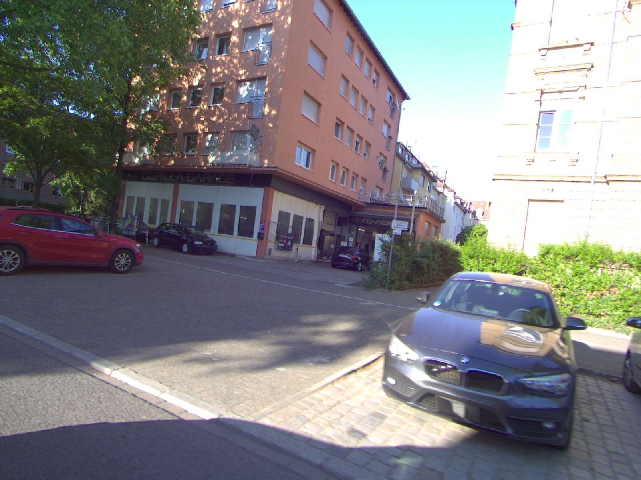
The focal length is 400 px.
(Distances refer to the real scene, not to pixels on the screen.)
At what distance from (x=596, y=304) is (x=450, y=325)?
900 cm

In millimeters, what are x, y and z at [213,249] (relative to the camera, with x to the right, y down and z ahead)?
(-5672, 467, 20988)

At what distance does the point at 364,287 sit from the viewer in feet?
48.7

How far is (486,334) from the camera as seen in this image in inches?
150

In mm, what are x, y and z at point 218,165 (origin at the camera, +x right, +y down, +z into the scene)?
(-5756, -4060, 22514)

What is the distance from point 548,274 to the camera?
11264 mm

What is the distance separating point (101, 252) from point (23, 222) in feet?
6.18

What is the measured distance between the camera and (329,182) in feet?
87.6

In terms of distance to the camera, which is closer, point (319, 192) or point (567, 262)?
point (567, 262)

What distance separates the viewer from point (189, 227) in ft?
71.5

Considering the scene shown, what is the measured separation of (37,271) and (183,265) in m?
5.25

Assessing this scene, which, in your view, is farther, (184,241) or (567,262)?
(184,241)

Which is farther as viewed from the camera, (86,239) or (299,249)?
(299,249)

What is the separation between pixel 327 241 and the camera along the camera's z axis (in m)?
31.3

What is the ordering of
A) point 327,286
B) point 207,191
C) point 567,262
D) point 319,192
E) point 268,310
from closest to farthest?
point 268,310
point 567,262
point 327,286
point 207,191
point 319,192

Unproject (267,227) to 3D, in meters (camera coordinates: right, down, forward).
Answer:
(-2.83, -0.64, 21.17)

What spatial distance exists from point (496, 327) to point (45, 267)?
11360 mm

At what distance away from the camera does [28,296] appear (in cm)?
734

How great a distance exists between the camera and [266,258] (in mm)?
20939

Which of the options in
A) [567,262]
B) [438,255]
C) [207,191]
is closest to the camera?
[567,262]

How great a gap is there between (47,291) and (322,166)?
19.3 metres

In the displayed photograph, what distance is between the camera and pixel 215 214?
75.7 ft

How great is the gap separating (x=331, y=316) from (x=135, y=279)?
18.9 ft
